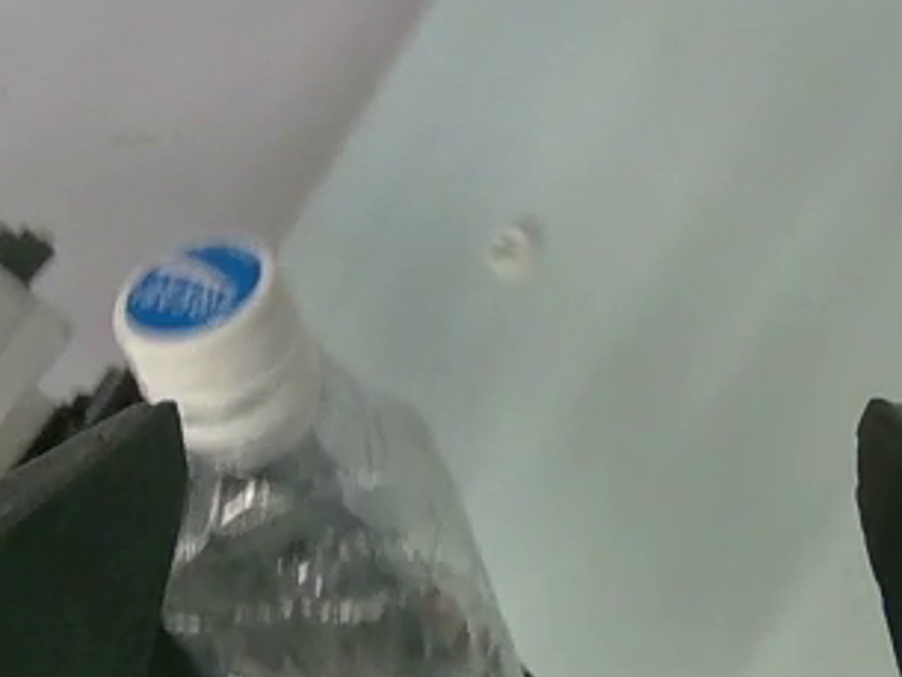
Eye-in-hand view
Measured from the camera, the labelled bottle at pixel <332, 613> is 23 centimeters away.
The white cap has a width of 3 centimeters.
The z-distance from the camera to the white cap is 19 centimeters.
